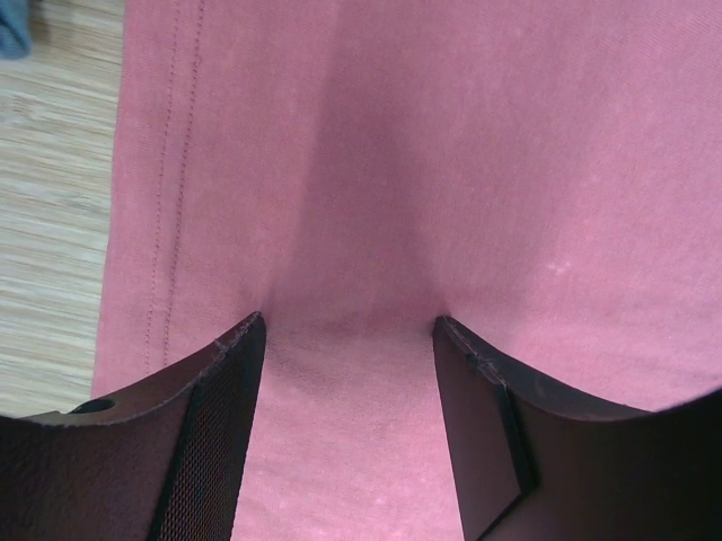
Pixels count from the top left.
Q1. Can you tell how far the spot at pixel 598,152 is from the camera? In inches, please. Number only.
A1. 5.3

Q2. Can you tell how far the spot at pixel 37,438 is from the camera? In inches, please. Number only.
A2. 1.7

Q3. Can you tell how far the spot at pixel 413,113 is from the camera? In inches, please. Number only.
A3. 5.1

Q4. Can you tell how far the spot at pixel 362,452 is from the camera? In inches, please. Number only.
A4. 6.6

